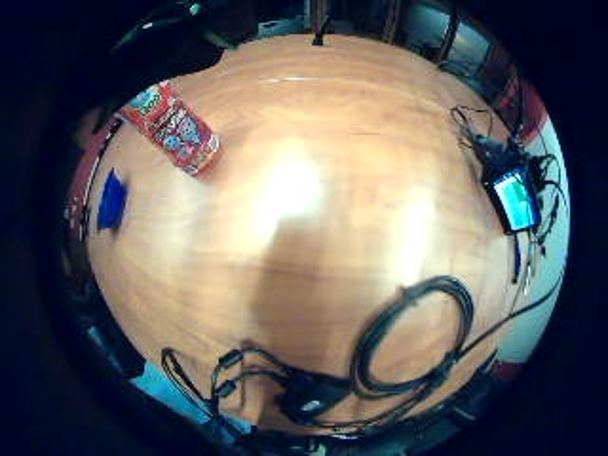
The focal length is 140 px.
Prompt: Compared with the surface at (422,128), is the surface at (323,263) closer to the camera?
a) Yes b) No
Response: a)

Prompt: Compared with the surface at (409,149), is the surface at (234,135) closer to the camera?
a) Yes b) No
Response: b)

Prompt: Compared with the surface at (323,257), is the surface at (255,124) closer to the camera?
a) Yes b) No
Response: b)

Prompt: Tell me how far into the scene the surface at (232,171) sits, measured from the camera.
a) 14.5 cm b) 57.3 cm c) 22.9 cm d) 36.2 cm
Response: a)

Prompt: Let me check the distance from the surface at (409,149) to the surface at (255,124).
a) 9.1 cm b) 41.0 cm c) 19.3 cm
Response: c)

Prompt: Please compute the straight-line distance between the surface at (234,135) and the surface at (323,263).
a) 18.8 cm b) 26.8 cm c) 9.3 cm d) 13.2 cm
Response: a)

